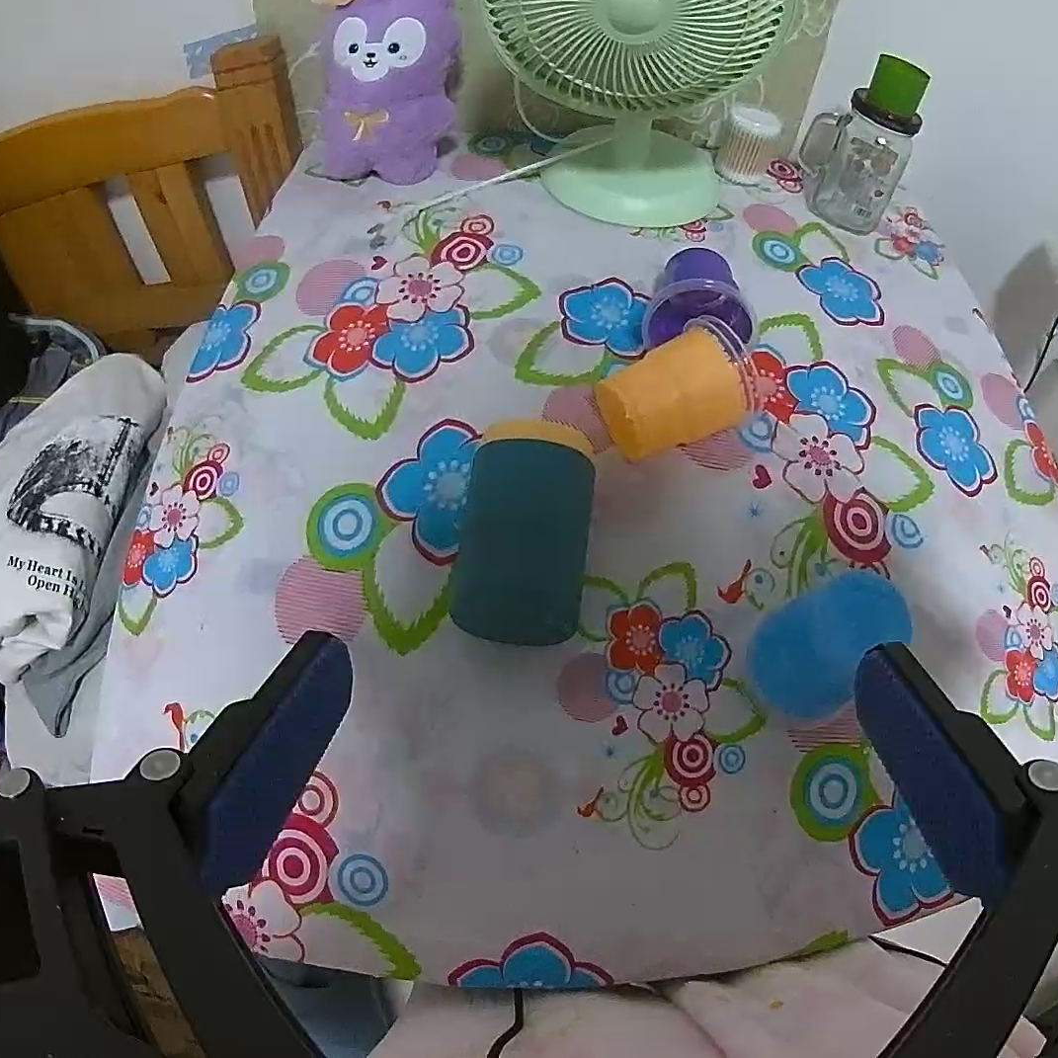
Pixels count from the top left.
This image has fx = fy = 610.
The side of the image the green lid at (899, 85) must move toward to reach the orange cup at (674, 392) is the left.
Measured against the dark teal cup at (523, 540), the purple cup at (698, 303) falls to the right in the image.
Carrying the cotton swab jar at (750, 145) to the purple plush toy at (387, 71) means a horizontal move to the left in the frame.
